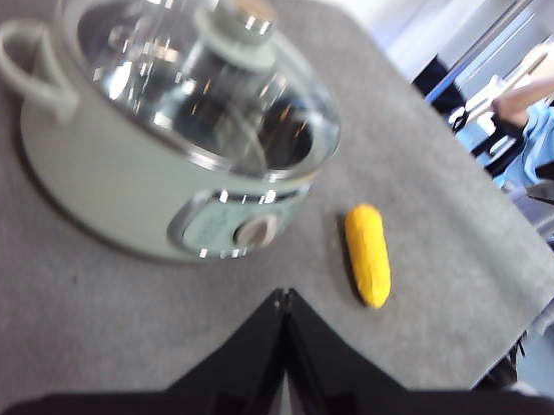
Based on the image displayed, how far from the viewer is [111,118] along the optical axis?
287 mm

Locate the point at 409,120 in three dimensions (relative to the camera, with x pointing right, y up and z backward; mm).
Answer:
(258, 170, -888)

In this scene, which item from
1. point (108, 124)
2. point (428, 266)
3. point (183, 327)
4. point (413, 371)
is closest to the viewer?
point (108, 124)

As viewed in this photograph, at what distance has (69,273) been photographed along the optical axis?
0.349 metres

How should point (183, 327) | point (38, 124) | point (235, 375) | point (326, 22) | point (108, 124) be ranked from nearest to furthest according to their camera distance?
point (235, 375) < point (108, 124) < point (38, 124) < point (183, 327) < point (326, 22)

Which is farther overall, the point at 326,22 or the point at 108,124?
the point at 326,22

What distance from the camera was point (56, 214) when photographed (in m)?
0.374

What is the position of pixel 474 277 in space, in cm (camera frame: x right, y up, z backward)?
(28.6, -10.2, -65.6)

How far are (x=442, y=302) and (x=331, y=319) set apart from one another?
0.196 meters

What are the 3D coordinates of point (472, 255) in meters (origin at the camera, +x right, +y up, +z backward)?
(0.298, -0.074, -0.692)

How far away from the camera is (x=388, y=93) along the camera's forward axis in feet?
3.008

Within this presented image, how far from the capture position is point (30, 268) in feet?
1.104

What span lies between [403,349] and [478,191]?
476mm

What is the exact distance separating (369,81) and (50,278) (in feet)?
2.381

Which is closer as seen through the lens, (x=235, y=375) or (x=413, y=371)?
(x=235, y=375)

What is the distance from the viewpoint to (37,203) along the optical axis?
0.371 metres

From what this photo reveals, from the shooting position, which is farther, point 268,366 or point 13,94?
point 13,94

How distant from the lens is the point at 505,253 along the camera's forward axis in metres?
0.751

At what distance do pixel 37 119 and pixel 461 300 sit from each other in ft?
1.743

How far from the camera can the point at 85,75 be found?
0.942 ft

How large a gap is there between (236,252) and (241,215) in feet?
0.179

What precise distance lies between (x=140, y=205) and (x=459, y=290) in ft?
1.528

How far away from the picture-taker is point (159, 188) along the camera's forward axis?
30.9 cm
